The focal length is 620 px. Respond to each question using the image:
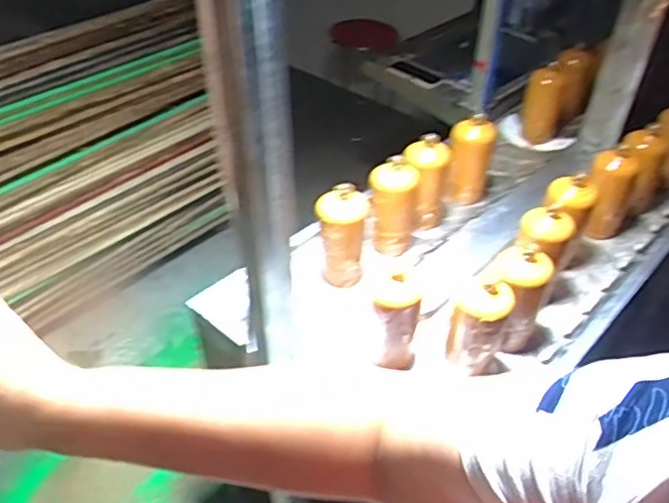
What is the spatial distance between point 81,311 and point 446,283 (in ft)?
3.794

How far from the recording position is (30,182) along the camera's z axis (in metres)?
1.578

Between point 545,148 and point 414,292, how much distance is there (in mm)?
544

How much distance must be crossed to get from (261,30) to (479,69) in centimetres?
124.2

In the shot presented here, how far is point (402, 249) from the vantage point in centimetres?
116.4

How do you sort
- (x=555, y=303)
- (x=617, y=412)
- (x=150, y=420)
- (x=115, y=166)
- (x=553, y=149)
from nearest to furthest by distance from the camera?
(x=617, y=412) → (x=150, y=420) → (x=555, y=303) → (x=553, y=149) → (x=115, y=166)

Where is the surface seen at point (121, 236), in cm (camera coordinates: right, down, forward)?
(-62.2, -4.3, 181.2)

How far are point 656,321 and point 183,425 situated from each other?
5.157ft

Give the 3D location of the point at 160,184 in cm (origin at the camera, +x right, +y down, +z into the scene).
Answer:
(-51.2, -19.8, 182.4)

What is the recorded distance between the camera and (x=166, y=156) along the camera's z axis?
5.871 feet

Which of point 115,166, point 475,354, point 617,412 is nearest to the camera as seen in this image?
point 617,412

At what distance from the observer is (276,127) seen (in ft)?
2.004

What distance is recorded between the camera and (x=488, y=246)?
1195 millimetres

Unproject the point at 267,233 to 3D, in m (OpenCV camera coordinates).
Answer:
(-0.075, -0.020, 0.696)

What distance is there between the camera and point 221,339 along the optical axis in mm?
1015

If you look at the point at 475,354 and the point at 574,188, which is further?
the point at 574,188

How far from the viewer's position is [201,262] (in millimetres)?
1961

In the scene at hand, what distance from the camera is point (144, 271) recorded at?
1886mm

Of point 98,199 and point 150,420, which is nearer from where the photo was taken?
point 150,420

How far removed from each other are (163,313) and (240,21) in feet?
4.920

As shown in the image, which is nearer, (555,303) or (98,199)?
(555,303)

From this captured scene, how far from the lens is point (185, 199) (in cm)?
187.8

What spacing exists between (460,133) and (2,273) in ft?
4.016
